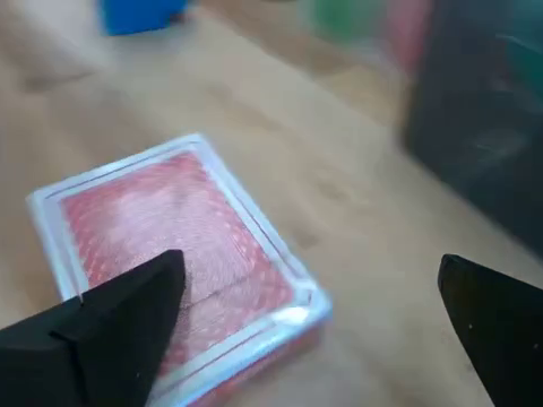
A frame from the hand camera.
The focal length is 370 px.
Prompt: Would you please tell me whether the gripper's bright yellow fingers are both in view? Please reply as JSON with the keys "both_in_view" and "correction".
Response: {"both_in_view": true, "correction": "The gripper's fingers are black, not bright yellow."}

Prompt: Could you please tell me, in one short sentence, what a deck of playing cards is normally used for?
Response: It is normally used for playing card games.

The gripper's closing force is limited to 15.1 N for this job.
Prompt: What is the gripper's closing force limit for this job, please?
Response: 15.1 N

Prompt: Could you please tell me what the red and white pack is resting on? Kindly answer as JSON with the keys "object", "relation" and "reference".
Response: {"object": "red and white pack", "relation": "on", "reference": "wooden surface"}

Prompt: What's the depth of the cards @ (156, 215) in this frame? Reply in plain English.
Response: The distance from the camera to the cards @ (156, 215) is 12.3 cm.

Prompt: If I drew a straight line from the cards @ (156, 215) to the spot at pixel (388, 204), how long would it be? Reply in plain English.
Response: As the crow flies, the cards @ (156, 215) to the spot at pixel (388, 204) is 9.2 cm.

Prompt: The spot at pixel (515, 174) — depth? Reply in plain English.
Response: From the lens, the spot at pixel (515, 174) is about 13.5 cm away.

